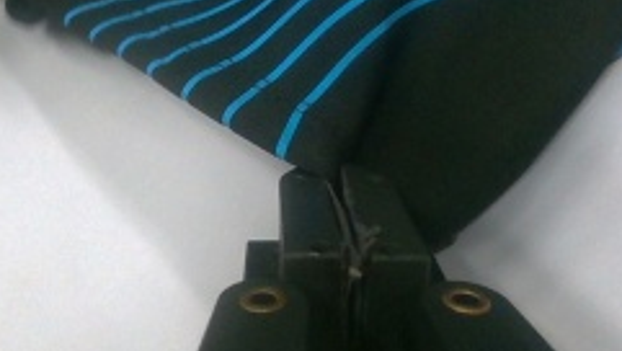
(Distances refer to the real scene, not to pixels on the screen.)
Q: How much is the distance from the point at (463, 200) to the point at (114, 99)? No need to be exact. Don't use digits.
A: eleven centimetres
Q: Compute the depth of the point at (114, 99) in camera coordinates. No need to be exact. Don't use digits.
A: seventeen centimetres
Q: What's the depth to the point at (205, 290)? No need to be exact. Don't use digits.
A: fourteen centimetres
Q: Guess how far the point at (241, 158) is from the lens. No need to be exact. Don't use digits.
A: sixteen centimetres
Q: Does the point at (156, 140) lie beyond 20 centimetres of the camera? Return a boolean.
A: false
